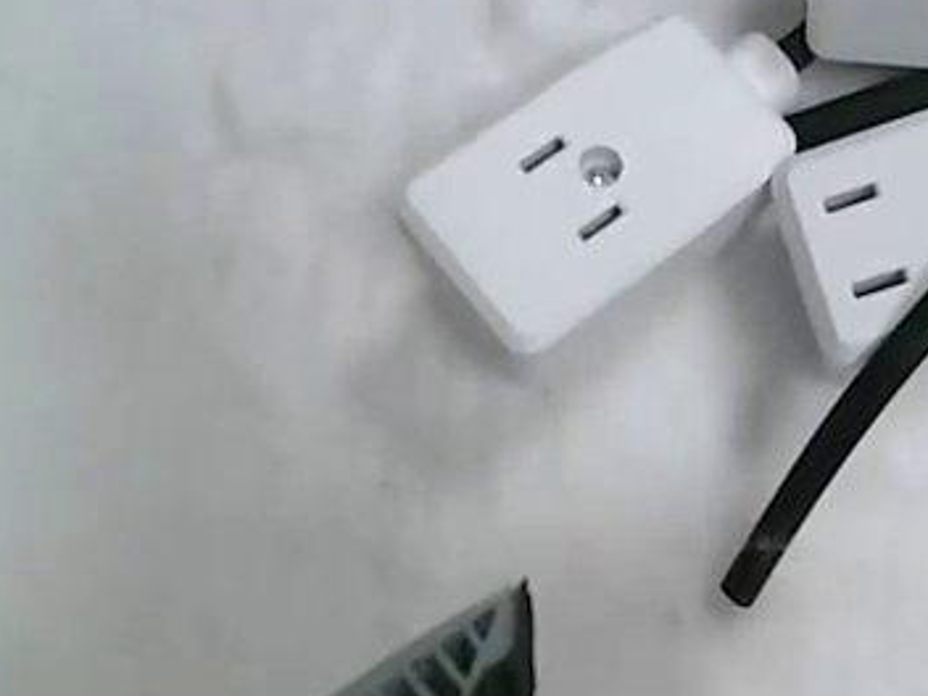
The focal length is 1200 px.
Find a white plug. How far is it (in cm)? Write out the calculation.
Position in the image: (636, 162)
Opposite edges: (456, 284), (786, 61)
Size in pixels = sqrt((786 - 456)**2 + (284 - 61)**2) = 398 px
Physical size ~ 4.9 cm
Depth = focal length * physical size / size in pixels = 1200 * 4.9 / 398 = 14.8 cm
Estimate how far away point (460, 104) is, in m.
0.168
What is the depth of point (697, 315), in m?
0.159
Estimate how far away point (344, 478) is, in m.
0.168
